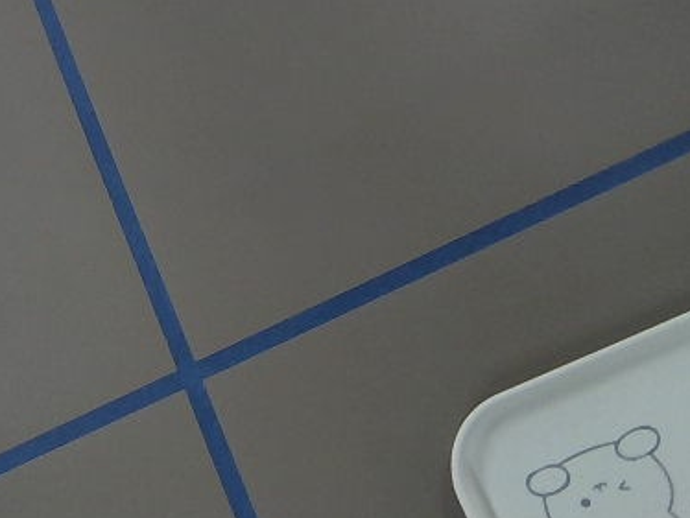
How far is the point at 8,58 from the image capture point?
0.48 m

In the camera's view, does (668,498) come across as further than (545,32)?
No

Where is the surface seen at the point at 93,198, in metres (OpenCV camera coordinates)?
(-0.135, -0.033, 0.450)

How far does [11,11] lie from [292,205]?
0.21 meters

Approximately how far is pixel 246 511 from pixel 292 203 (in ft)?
0.50

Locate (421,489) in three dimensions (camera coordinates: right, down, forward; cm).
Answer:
(3.4, 10.4, 39.6)

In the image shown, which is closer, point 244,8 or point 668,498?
point 668,498

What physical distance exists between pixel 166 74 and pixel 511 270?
0.689ft

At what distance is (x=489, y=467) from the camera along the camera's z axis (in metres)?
0.39

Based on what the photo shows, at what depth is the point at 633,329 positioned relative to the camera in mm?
401

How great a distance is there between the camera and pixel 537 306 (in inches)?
16.06

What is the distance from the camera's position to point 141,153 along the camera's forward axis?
1.482ft

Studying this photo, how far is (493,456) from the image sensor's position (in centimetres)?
39.3

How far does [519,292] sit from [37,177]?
260 millimetres

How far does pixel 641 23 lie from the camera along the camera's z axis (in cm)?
43.2

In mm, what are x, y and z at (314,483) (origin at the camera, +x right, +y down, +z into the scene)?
(-14, 105, 403)

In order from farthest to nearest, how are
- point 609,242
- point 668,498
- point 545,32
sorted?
point 545,32 → point 609,242 → point 668,498

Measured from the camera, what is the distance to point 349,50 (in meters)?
0.45

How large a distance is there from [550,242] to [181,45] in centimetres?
22.1

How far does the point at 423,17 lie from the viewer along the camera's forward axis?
448 mm

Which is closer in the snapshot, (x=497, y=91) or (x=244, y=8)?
(x=497, y=91)

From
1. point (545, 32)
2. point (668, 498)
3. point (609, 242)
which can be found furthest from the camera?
point (545, 32)

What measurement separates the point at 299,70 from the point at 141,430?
202mm
